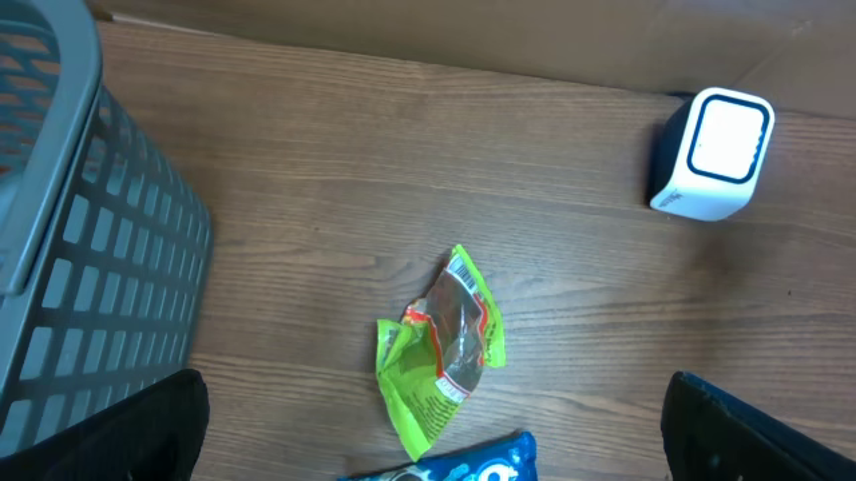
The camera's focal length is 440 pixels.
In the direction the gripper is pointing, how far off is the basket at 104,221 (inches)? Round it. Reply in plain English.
Along the tool axis, the basket at 104,221 sits beyond the tool tip by 7 inches.
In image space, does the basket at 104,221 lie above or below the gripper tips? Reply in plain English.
The basket at 104,221 appears above the gripper tips in the photo.
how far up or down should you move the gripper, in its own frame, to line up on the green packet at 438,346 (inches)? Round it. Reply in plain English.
In the tool frame, the vertical correction needed to align with the green packet at 438,346 is 8 inches down.
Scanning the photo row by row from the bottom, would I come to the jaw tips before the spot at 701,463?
No.
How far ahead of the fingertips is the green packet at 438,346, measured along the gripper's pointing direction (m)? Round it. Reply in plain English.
The along-axis distance from the fingertips to the green packet at 438,346 works out to 0.25 meters.
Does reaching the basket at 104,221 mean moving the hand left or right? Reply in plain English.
To center on the basket at 104,221, the arm must translate left.
